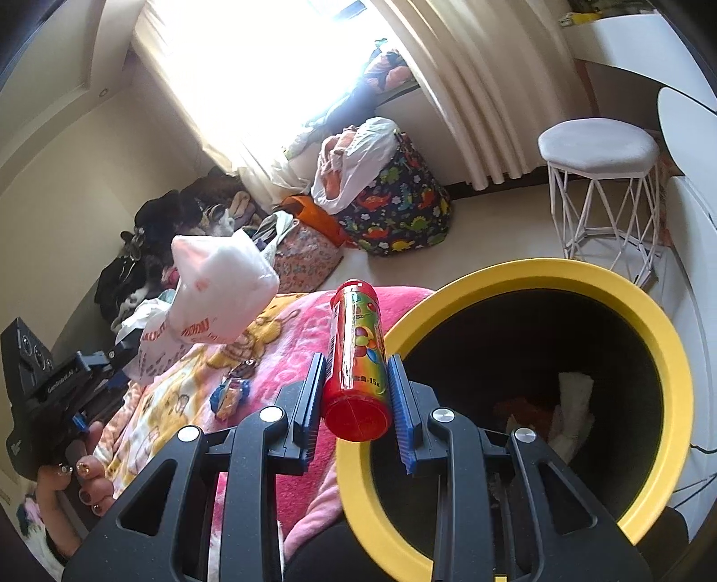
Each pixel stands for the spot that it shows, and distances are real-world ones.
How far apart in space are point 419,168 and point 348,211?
14.77 inches

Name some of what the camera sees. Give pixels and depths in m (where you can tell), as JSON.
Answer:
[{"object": "white wire stool", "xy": [602, 188]}, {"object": "yellow-rimmed black trash bin", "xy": [646, 322]}, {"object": "red candy tube", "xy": [355, 359], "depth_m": 0.111}]

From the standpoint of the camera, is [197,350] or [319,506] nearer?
[319,506]

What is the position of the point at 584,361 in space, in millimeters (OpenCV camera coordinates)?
(229, 70, 202)

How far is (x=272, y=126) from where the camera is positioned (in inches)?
63.31

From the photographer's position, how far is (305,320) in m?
0.40

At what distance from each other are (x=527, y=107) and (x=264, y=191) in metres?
1.64

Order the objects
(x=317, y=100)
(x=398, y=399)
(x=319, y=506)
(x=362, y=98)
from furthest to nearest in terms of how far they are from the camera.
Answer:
1. (x=317, y=100)
2. (x=362, y=98)
3. (x=319, y=506)
4. (x=398, y=399)

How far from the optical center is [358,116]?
3.935 feet

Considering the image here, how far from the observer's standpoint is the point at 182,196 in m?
1.48

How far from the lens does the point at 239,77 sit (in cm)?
144.6

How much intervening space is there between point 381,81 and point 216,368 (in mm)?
1376

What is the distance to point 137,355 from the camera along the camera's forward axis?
0.536 feet

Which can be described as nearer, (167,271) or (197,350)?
(197,350)

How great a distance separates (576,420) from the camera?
20.6 centimetres

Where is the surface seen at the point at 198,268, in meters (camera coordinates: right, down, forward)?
(-0.083, -0.012, 0.126)

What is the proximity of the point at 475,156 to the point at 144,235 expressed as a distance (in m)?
1.99

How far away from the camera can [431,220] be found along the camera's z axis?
3.876ft
